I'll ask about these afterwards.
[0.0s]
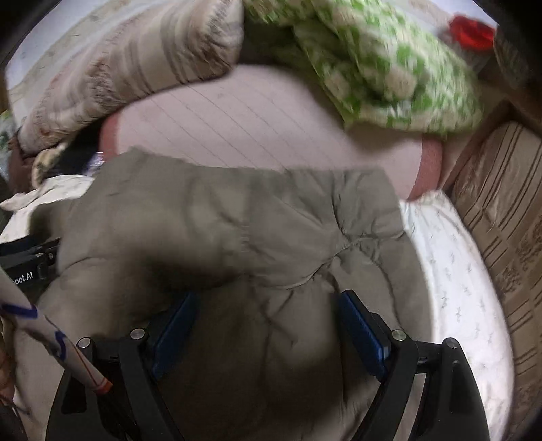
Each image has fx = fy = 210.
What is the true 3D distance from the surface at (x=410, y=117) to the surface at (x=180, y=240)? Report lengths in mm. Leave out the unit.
314
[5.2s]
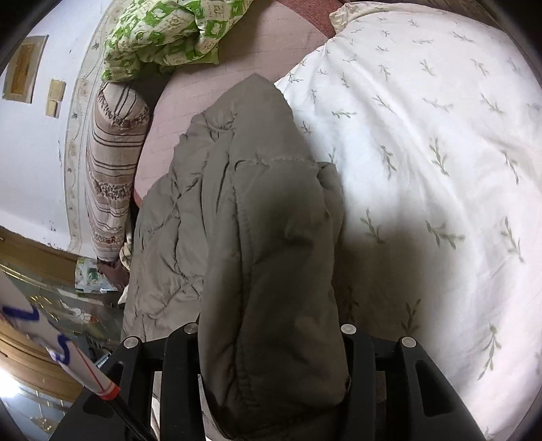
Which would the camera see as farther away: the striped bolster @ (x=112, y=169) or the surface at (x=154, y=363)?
striped bolster @ (x=112, y=169)
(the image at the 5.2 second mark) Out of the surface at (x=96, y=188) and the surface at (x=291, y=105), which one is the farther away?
surface at (x=96, y=188)
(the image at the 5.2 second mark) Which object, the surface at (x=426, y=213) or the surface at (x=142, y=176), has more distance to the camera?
surface at (x=142, y=176)
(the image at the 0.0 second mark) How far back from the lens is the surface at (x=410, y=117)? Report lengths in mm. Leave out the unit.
206
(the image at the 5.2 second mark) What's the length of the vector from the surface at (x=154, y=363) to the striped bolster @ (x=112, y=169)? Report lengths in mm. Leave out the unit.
588
